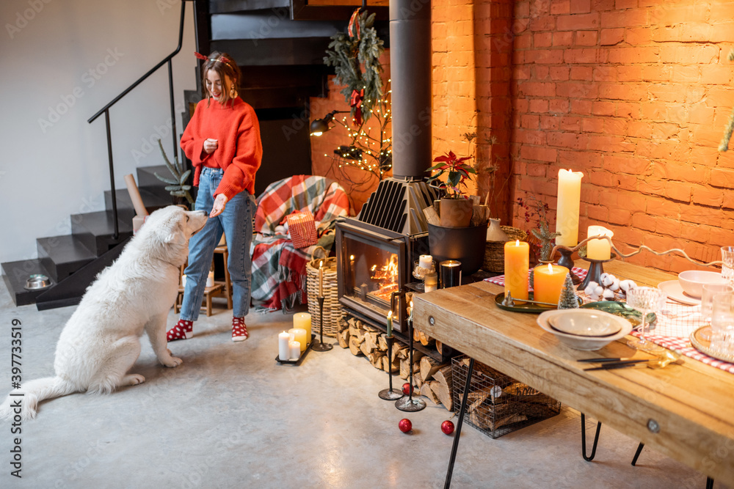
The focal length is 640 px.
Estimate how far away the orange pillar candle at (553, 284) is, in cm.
184.4
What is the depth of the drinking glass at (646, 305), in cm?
162.7
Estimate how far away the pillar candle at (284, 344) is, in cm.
330.5
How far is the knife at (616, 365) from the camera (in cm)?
150.0
